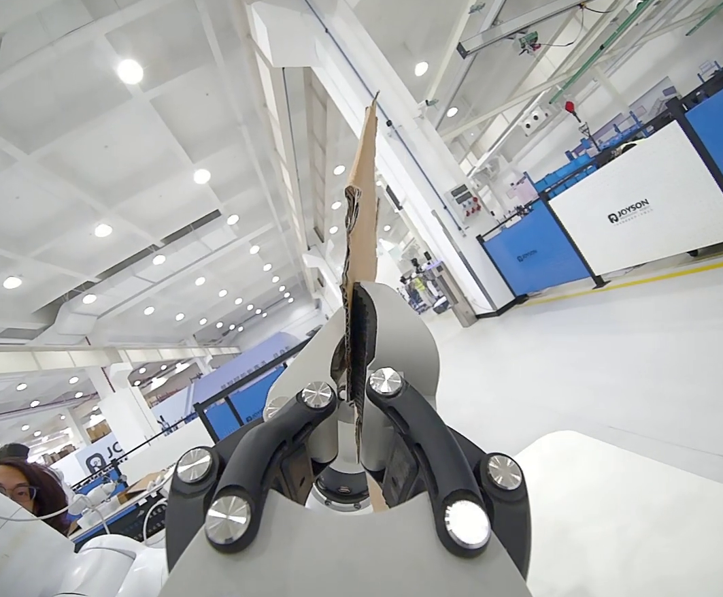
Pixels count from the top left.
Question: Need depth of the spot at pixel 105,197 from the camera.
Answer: ~355.1 cm

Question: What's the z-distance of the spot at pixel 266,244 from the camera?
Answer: ~625.5 cm

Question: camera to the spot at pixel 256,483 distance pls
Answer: ~6.5 cm

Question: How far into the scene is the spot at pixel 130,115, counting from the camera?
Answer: ~301.9 cm

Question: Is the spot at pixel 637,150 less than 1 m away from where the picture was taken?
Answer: no

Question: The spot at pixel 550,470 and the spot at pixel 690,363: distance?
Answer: ~159.5 cm

